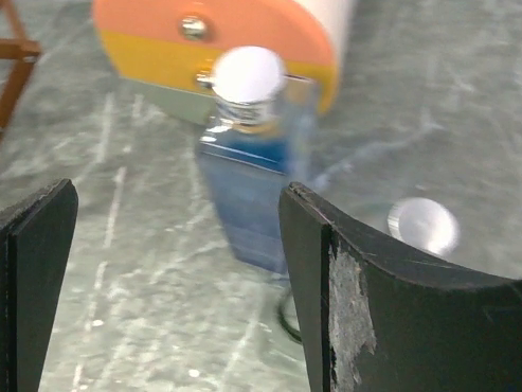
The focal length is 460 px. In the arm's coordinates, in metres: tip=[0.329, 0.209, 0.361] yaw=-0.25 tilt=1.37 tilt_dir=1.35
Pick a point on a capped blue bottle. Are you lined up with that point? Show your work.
Capped blue bottle: at (256, 179)
Spot straight below the gripper: (247, 323)
Gap right in the image ≈ 0.025 m
Gap up in the image ≈ 0.045 m
Image right, in the arm's axes = (cos(yaw), sin(yaw)) = (cos(-0.25), sin(-0.25)) = (0.969, -0.247)
Image up, in the arm's axes = (-sin(yaw), cos(yaw)) = (0.247, 0.969)
Move = gap right · image right + gap up · image up = 0.025 · (0.969, -0.247) + 0.045 · (0.247, 0.969) = (0.035, 0.037) m
New position = tip + move = (0.329, 0.209) + (0.035, 0.037) = (0.364, 0.246) m
Distance to move = √(0.035² + 0.037²) = 0.051 m
Lined up (within 0.02 m)? 0.051 ≥ 0.02, so no
